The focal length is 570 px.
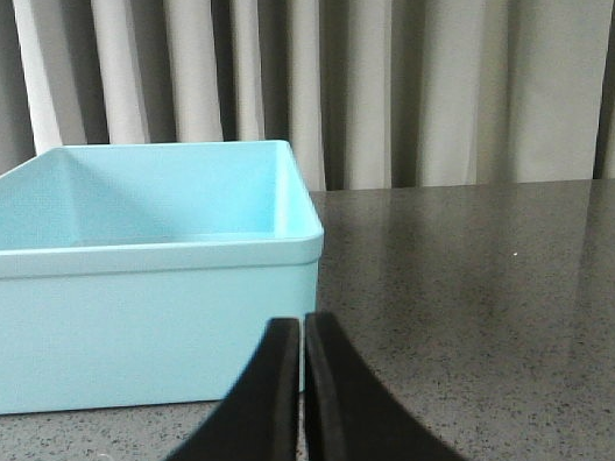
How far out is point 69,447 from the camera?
0.993ft

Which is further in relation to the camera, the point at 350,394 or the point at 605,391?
the point at 605,391

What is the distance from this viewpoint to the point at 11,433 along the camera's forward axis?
0.314 m

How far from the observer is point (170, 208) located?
60.0cm

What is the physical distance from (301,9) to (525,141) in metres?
0.364

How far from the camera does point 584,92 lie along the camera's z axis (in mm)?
770

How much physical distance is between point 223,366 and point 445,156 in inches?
21.70

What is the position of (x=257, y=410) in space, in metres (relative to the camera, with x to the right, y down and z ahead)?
(-0.007, 0.025, 0.080)

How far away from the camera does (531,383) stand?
13.82 inches

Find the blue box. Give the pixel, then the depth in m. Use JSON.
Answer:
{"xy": [127, 305], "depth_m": 0.303}

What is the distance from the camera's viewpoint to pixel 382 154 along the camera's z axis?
30.46 inches

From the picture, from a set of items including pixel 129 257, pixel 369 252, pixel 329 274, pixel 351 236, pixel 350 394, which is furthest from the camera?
pixel 351 236

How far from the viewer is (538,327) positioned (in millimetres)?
416

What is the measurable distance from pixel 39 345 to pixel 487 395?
0.252 m

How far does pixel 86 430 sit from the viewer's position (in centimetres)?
31.6

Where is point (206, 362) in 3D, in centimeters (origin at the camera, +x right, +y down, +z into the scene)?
(-5.6, 7.3, 32.1)

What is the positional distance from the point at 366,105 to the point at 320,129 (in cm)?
6.8

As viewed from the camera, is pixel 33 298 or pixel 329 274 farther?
pixel 329 274
